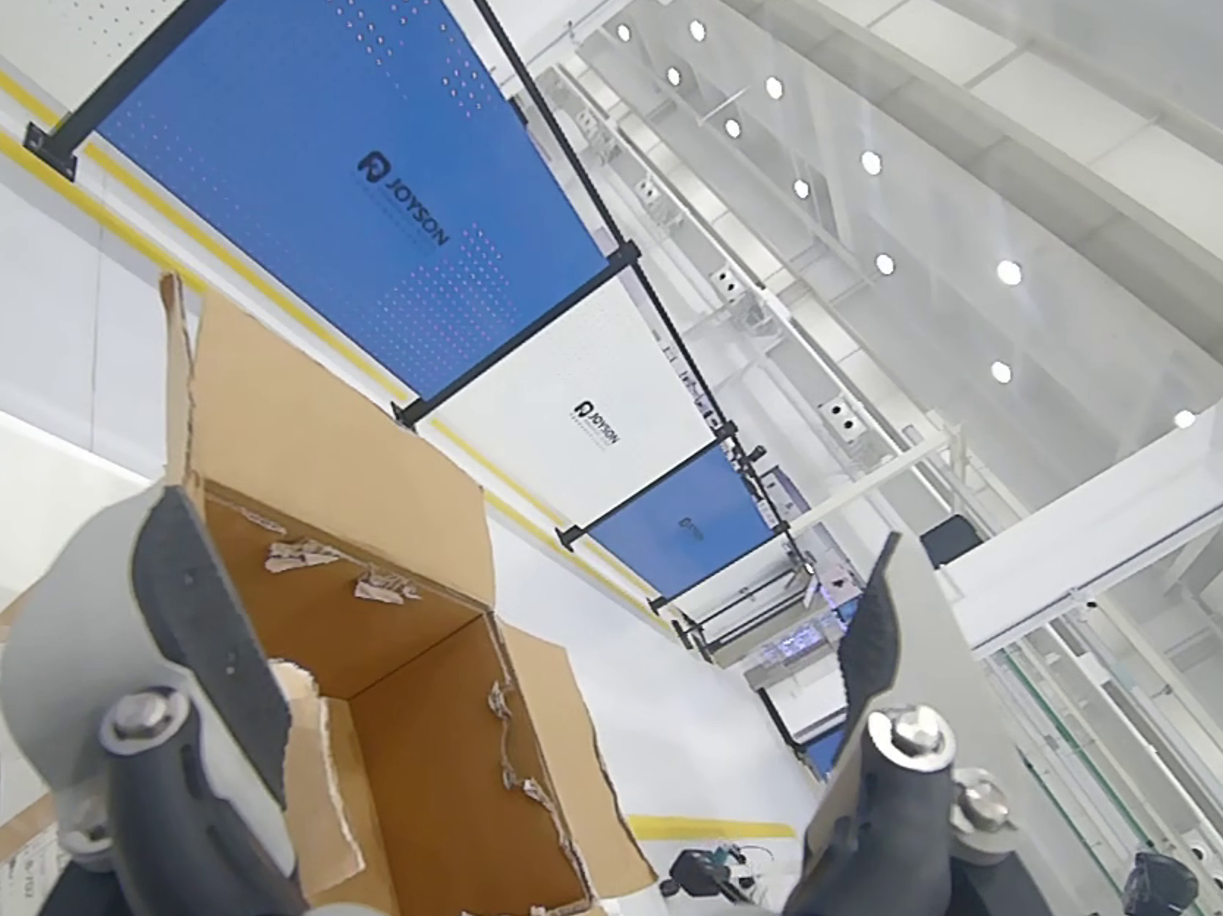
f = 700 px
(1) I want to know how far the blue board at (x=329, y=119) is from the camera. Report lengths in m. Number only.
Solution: 1.966
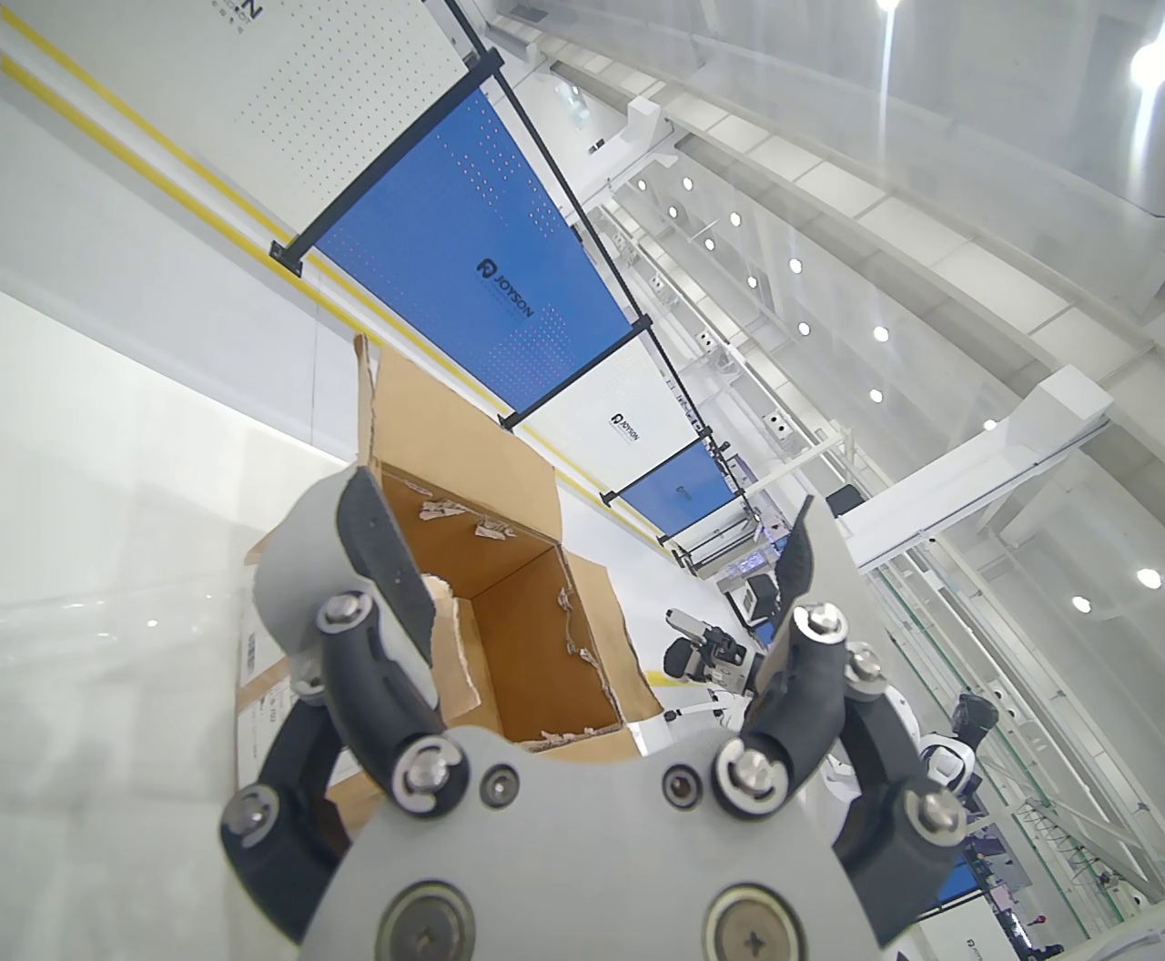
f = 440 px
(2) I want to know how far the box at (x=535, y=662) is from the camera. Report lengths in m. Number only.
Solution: 0.546
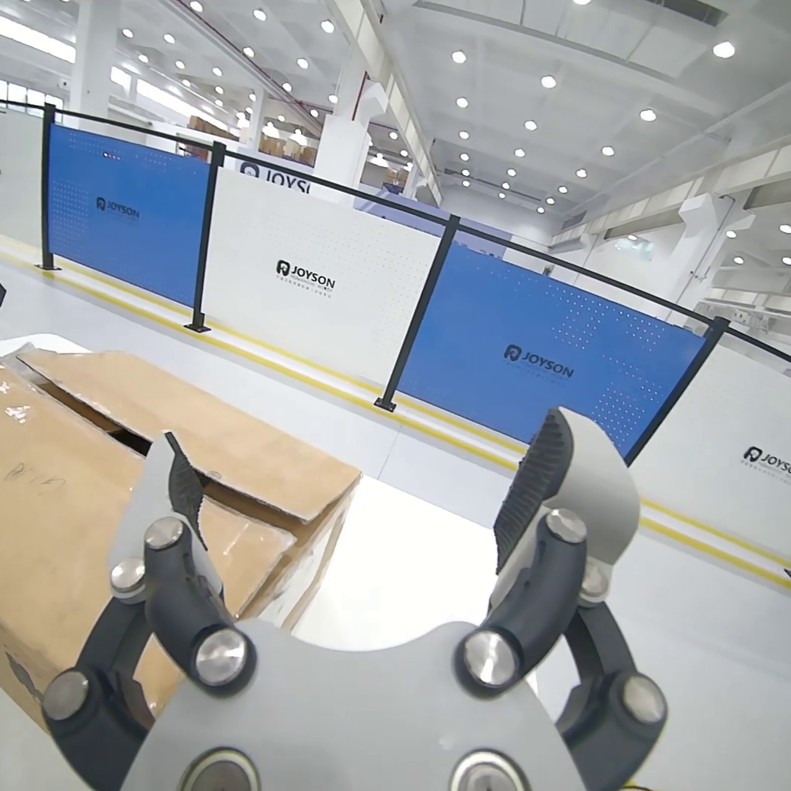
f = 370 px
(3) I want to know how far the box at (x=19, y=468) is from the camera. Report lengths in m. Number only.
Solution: 0.234
